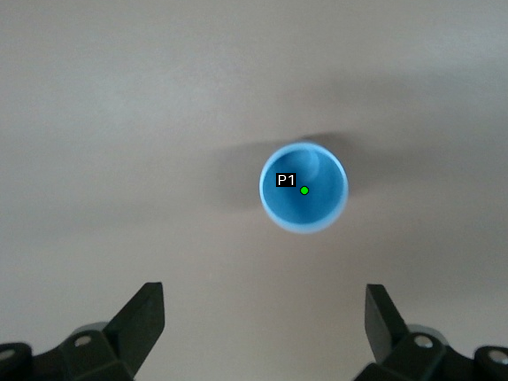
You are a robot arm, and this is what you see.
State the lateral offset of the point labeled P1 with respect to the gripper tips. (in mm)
31 millimetres to the right

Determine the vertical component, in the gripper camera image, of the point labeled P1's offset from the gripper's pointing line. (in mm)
23 millimetres up

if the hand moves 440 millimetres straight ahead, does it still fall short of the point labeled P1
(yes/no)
No

